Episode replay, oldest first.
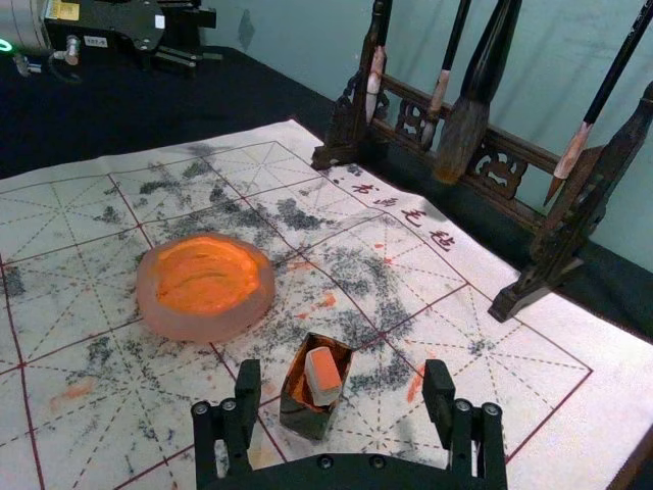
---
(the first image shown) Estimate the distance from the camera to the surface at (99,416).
Approximately 21.1 centimeters.
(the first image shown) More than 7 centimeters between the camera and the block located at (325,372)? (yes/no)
yes
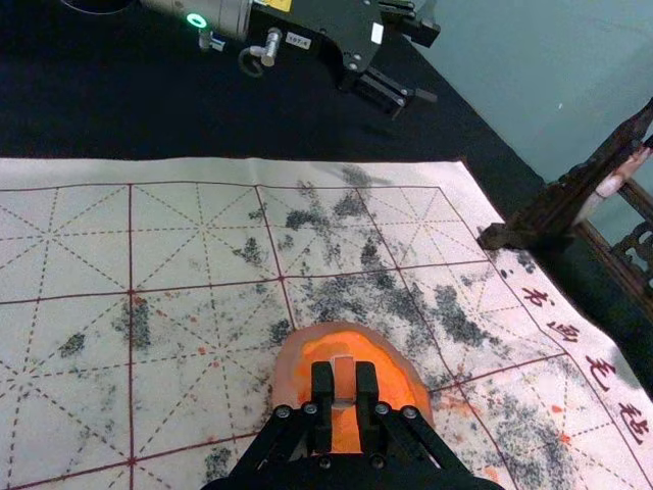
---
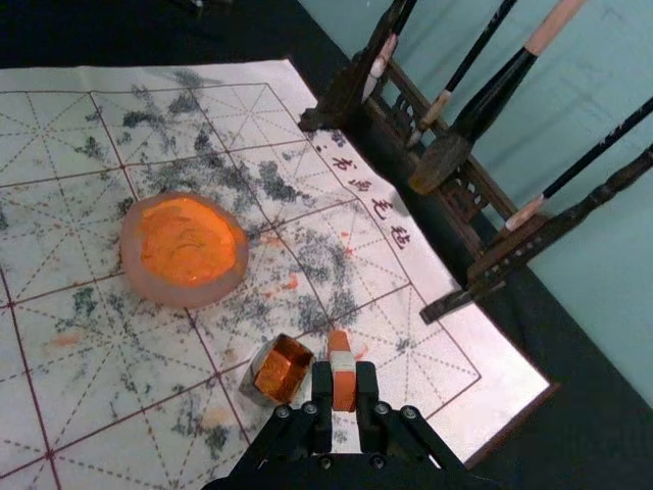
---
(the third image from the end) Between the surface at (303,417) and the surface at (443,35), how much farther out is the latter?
The surface at (443,35) is farther by 26.3 centimeters.
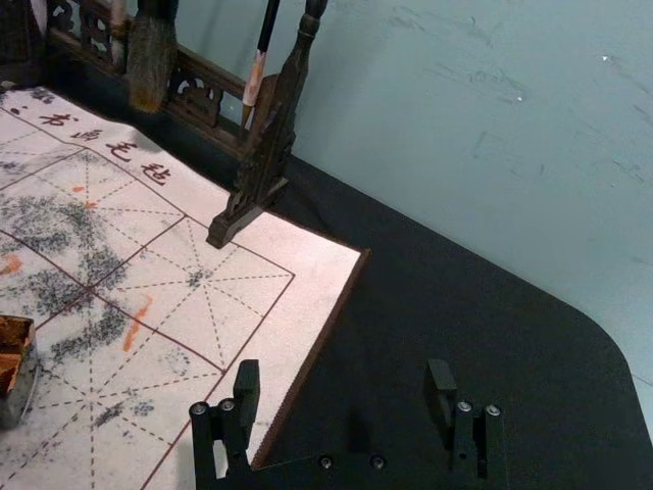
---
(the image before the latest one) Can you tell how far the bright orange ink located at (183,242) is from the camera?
Roughly 30.7 centimeters.
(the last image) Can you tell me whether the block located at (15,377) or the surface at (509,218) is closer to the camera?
The block located at (15,377) is the nearer one.
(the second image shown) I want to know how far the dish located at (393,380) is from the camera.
Its depth is about 23.8 centimeters.
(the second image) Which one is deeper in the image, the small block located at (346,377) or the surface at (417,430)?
The small block located at (346,377) sits farther back.
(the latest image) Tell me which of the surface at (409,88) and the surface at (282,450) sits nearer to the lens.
That would be the surface at (282,450).
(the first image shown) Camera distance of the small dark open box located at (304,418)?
Maybe 19.8 centimeters.
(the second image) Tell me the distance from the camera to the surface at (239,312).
26.2 centimeters from the camera.
